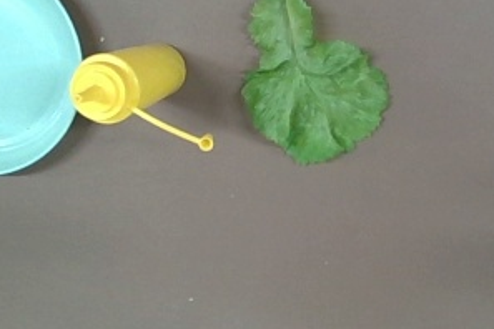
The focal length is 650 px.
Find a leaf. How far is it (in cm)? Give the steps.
Position in the image: (316, 98)
Opposite edges: (251, 18), (355, 143)
Size in pixels = √((355 − 251)² + (143 − 18)²) = 163 px
Real size ≈ 14.3 cm
Depth = focal length × real size ÷ size in pixels = 650 × 14.3 ÷ 163 = 57.0 cm
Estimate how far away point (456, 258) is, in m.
0.598
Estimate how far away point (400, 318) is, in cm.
61.1
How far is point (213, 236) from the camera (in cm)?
60.1
